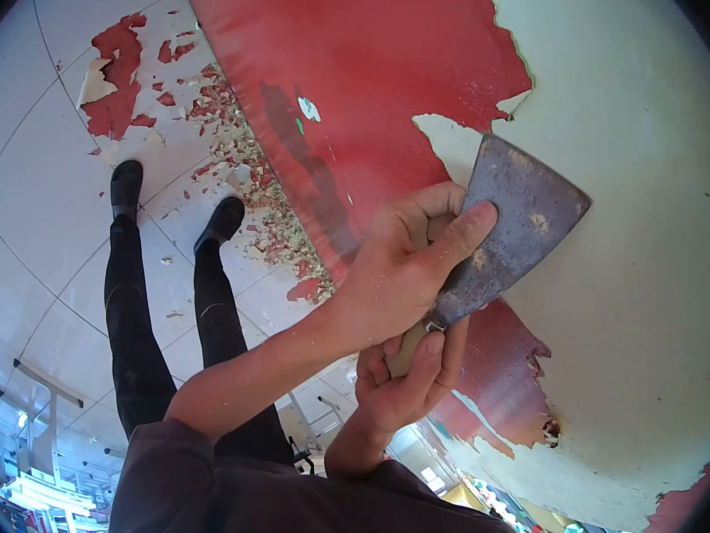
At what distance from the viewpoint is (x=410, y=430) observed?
568.8 cm

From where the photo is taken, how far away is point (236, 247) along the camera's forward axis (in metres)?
1.048

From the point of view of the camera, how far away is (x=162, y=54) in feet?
1.572

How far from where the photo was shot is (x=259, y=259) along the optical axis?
1.148 meters

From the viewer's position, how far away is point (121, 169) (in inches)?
23.84

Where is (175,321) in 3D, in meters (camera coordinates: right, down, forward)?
(-0.810, 0.252, 1.040)

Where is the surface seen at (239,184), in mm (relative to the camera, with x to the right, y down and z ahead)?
(-411, -295, 896)

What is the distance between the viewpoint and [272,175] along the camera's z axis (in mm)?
936

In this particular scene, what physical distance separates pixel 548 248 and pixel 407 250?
0.080 meters

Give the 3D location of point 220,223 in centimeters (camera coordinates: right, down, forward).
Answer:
(-48.0, -15.4, 90.0)

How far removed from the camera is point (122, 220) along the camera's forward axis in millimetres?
643

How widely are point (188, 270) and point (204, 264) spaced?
0.651 feet

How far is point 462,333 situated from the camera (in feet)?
0.563

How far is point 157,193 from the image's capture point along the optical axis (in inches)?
29.12
